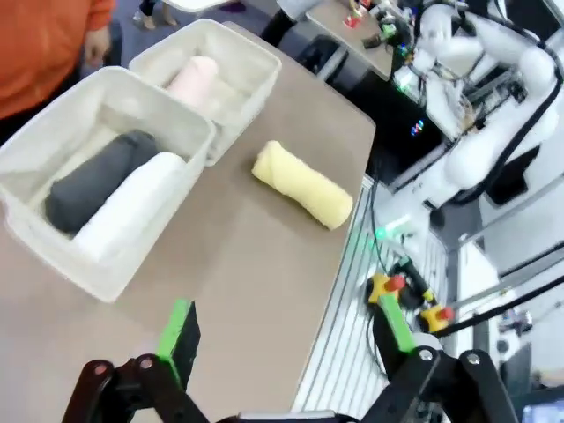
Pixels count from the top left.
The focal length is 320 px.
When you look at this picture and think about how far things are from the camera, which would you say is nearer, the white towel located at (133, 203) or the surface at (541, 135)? The white towel located at (133, 203) is nearer the lens.
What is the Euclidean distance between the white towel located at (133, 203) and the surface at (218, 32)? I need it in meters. Around 0.477 meters.
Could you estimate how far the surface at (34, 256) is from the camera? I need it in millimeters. About 359 millimeters from the camera.
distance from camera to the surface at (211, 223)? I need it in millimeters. Maybe 535 millimeters.
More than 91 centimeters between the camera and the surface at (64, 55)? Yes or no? No.
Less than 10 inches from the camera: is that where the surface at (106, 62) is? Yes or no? No.
